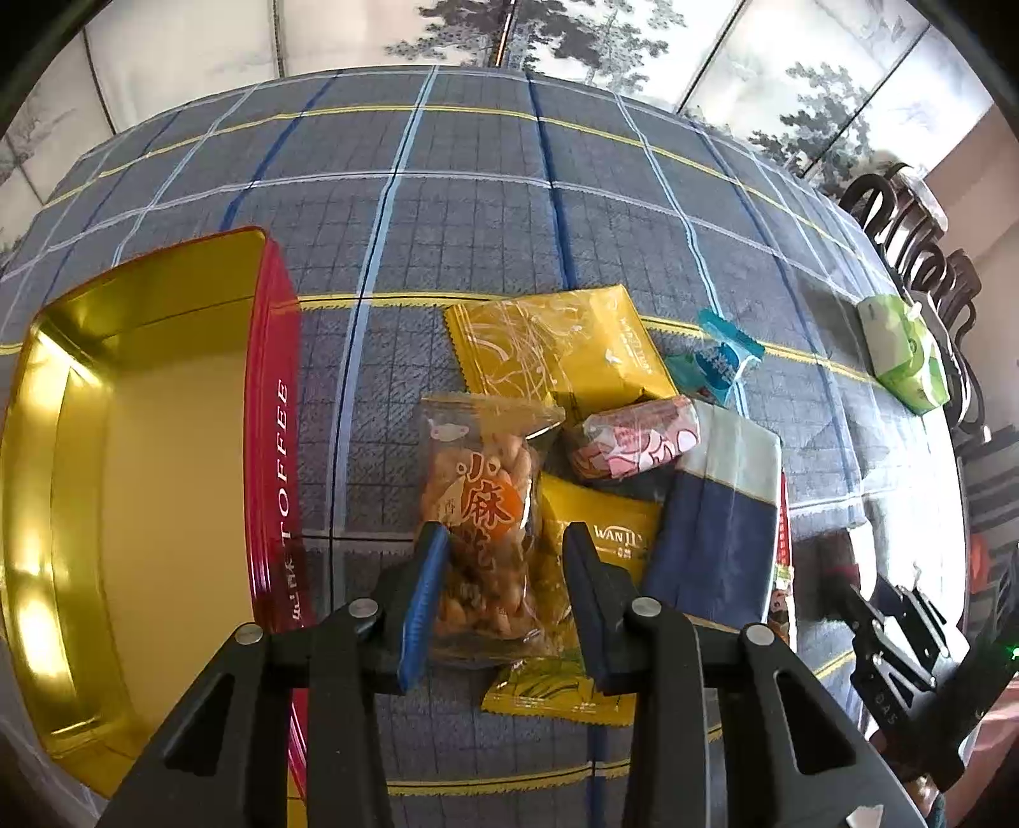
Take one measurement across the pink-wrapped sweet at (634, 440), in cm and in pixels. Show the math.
Real size ≈ 2.5 cm
Edge pixels: (626, 406), (642, 472)
Size in pixels = sqrt((642 - 626)^2 + (472 - 406)^2) = 68 px
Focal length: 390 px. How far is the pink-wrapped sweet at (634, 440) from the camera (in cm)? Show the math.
Depth = focal length * real size / size in pixels = 390 * 2.5 / 68 = 14.3 cm
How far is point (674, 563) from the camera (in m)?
0.123
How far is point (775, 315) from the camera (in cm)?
23.1
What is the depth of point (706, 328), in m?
0.182
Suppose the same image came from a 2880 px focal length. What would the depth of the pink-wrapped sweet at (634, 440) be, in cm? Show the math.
Depth = focal length * real size / size in pixels = 2880 * 2.5 / 68 = 105.9 cm
